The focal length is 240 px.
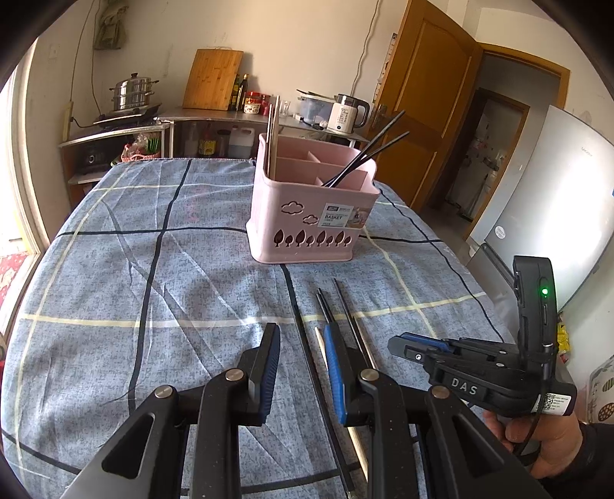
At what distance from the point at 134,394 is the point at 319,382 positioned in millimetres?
166

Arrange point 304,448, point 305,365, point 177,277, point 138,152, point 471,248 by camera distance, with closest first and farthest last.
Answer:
point 304,448, point 305,365, point 177,277, point 138,152, point 471,248

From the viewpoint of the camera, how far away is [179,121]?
94.9cm

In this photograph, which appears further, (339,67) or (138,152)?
(339,67)

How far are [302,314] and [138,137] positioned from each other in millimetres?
1344

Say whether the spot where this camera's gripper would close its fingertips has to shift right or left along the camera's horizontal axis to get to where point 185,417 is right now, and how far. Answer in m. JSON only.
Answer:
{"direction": "left", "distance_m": 0.039}

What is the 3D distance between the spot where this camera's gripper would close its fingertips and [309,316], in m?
0.120

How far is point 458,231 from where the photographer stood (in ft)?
8.730

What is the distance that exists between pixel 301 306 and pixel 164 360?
0.153 meters

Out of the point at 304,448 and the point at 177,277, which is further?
the point at 177,277

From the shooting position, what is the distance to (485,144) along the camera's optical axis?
7.872ft

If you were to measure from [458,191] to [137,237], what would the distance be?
12.673ft

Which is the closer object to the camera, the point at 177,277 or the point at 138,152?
the point at 177,277

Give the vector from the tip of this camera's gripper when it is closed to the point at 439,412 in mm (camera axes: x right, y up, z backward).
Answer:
(43, -10, 76)

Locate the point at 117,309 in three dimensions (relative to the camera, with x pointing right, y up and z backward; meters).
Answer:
(-0.195, -0.042, -0.186)

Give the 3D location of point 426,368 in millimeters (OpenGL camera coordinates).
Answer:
(97, -80, -158)

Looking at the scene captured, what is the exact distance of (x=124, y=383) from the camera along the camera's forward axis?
140 millimetres

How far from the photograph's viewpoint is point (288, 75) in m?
1.179

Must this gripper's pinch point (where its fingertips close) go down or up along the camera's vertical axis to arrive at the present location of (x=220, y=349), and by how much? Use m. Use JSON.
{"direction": "down", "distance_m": 0.039}

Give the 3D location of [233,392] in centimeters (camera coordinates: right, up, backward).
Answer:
(-2.4, -4.2, -7.0)

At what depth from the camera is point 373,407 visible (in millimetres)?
64

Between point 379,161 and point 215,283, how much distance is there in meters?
1.537

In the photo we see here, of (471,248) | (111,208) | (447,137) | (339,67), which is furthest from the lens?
(471,248)

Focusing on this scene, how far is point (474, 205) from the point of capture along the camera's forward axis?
3.179m

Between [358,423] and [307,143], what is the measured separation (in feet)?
1.047

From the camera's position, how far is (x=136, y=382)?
14.6 cm

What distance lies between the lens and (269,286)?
0.265 m
